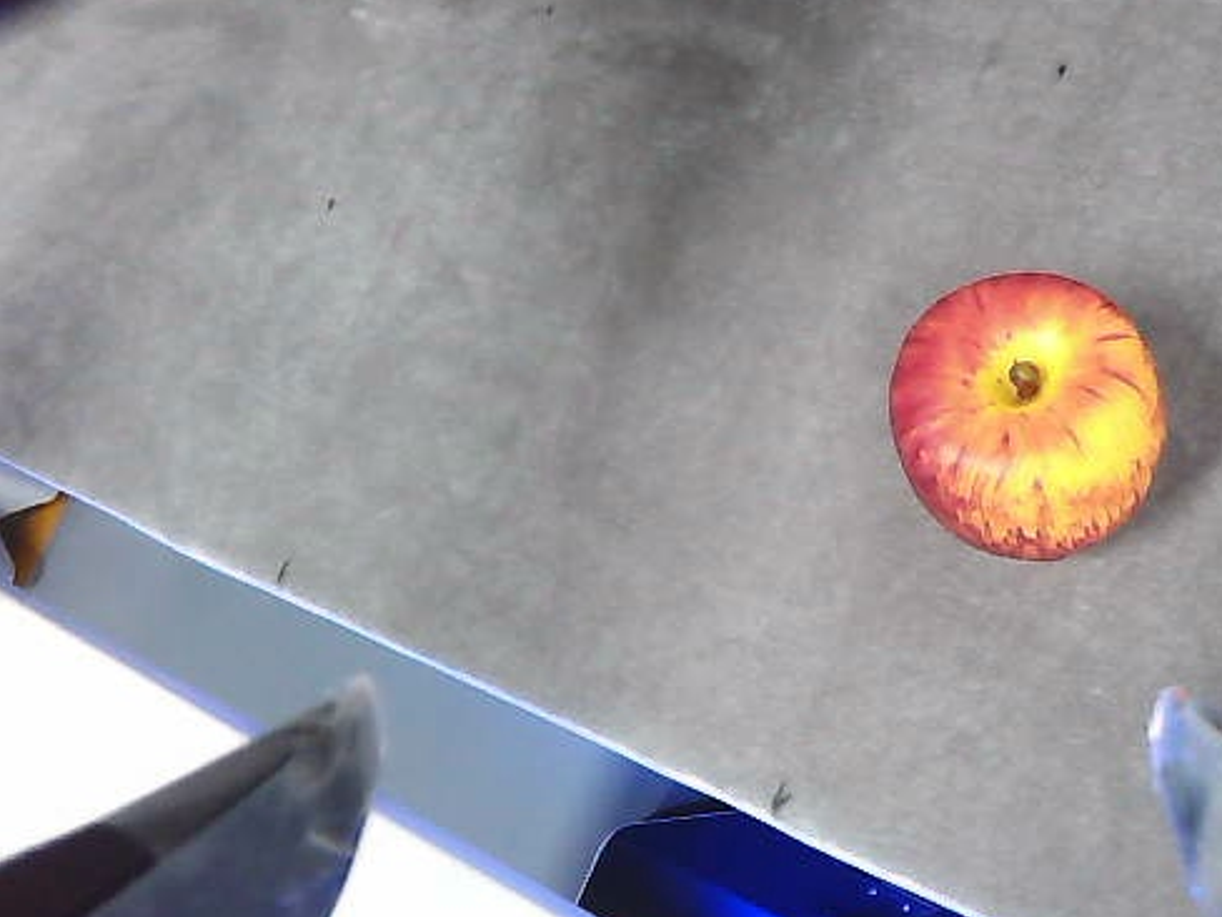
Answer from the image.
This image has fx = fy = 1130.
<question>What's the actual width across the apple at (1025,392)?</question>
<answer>6.4 cm.</answer>
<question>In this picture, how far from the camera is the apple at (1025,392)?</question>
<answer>28.2 cm.</answer>
